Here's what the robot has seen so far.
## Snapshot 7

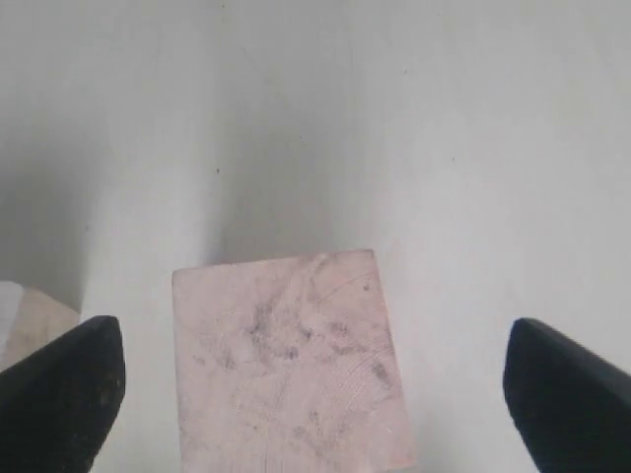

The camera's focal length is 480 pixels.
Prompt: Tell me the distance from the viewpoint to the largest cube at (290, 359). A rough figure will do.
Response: ~17cm.

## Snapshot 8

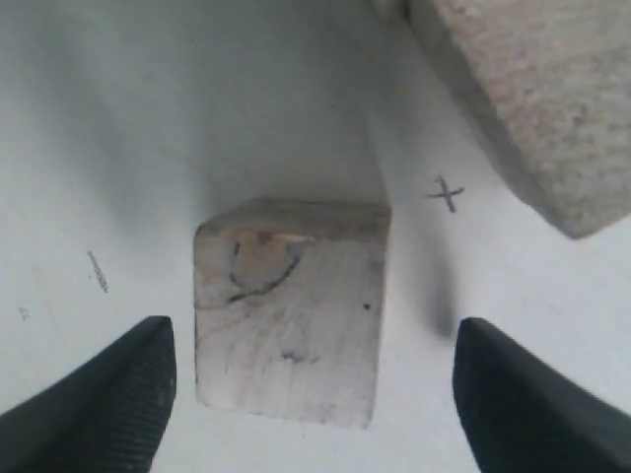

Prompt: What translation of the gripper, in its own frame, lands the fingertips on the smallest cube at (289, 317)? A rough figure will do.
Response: Left 0cm, up 2cm, back 2cm.

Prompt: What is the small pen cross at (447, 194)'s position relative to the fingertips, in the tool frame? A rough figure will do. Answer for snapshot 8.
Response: Right 3cm, up 3cm, forward 2cm.

